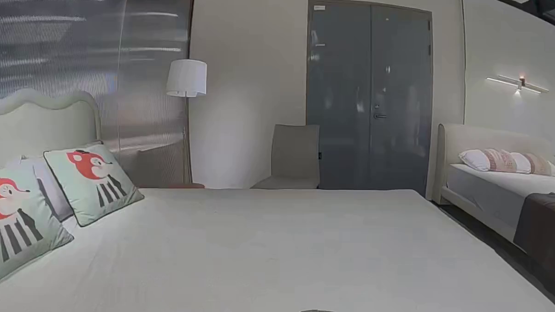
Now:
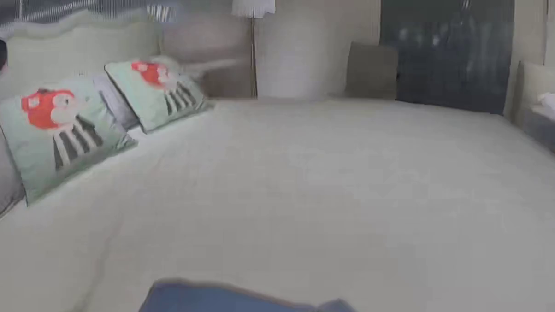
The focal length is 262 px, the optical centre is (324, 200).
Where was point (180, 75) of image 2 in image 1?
[111, 164]
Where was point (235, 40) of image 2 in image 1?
[171, 116]
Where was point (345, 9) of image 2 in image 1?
[273, 87]
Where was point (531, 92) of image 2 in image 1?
[452, 152]
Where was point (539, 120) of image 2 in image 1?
[462, 177]
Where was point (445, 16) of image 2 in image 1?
[368, 87]
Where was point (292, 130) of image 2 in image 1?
[207, 229]
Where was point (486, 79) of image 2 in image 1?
[409, 142]
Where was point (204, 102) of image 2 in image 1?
[134, 193]
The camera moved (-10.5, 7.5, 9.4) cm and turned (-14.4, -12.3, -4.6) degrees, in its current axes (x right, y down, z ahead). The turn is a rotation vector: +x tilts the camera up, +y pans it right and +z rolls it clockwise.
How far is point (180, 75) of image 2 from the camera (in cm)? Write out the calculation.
Same point in image 1: (111, 164)
Lens distortion: too large to triangulate
Estimated depth ≈ 102.2 cm
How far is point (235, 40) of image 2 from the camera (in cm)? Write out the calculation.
Same point in image 1: (171, 116)
Lens distortion: too large to triangulate
Estimated depth ≈ 219.0 cm
